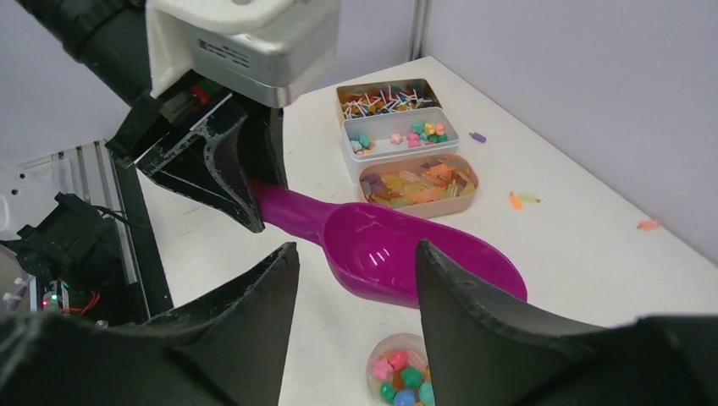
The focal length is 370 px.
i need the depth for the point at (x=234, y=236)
That's 55.2 centimeters.

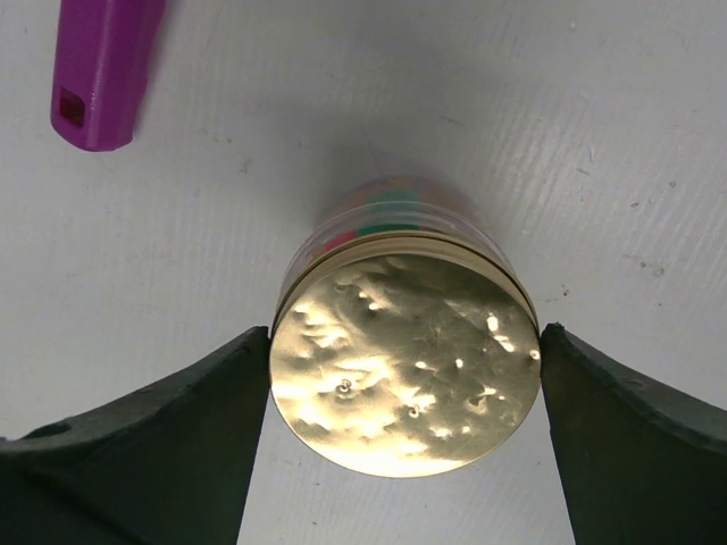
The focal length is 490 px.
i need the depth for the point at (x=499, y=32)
That's 18.0 centimeters.

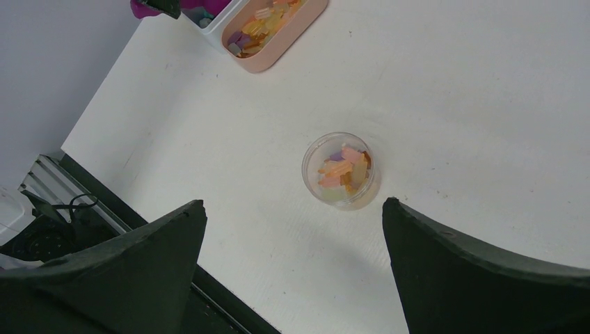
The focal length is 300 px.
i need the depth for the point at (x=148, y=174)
That's 51.9 centimeters.

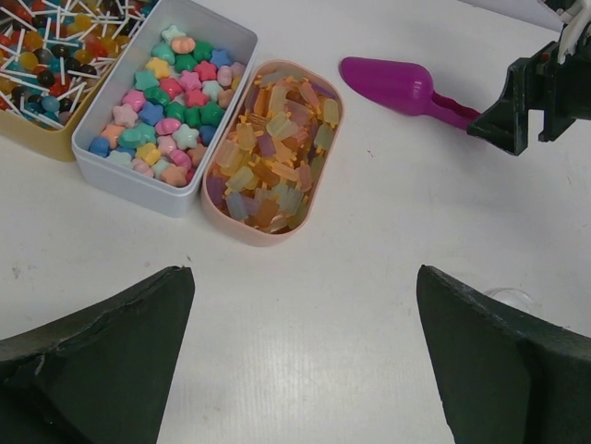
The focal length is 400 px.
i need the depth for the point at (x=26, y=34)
That's 36.5 centimeters.

